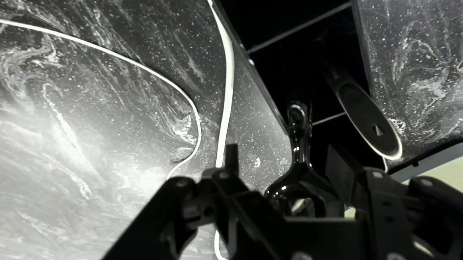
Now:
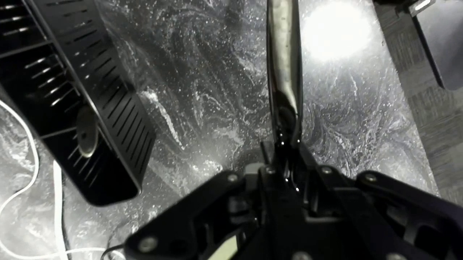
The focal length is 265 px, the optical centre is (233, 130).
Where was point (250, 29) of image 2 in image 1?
out of view
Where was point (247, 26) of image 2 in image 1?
out of view
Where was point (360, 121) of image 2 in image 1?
out of view
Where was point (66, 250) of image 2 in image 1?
hidden
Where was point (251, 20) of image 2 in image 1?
out of view
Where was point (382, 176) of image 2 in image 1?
on the gripper
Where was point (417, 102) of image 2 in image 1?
out of view
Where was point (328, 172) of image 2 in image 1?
on the gripper
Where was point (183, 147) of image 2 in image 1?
hidden
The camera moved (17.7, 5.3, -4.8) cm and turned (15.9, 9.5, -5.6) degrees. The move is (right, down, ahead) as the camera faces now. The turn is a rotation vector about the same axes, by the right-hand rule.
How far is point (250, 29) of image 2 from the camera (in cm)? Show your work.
Same point in image 1: out of view, so can't triangulate
Depth ≈ 31.3 cm
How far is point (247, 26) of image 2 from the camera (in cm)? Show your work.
Same point in image 1: out of view, so can't triangulate
Depth ≈ 31.1 cm
